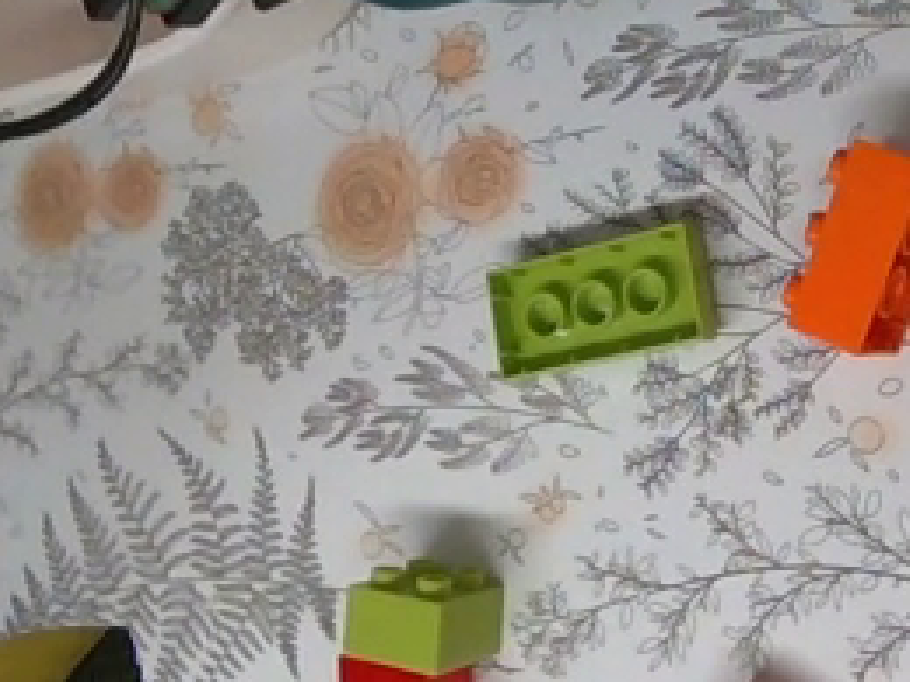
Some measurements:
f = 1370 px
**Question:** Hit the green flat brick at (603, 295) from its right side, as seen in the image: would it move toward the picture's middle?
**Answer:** yes

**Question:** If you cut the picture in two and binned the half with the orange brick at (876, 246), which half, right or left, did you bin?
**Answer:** right

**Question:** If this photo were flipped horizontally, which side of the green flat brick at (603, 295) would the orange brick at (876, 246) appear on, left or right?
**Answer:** left

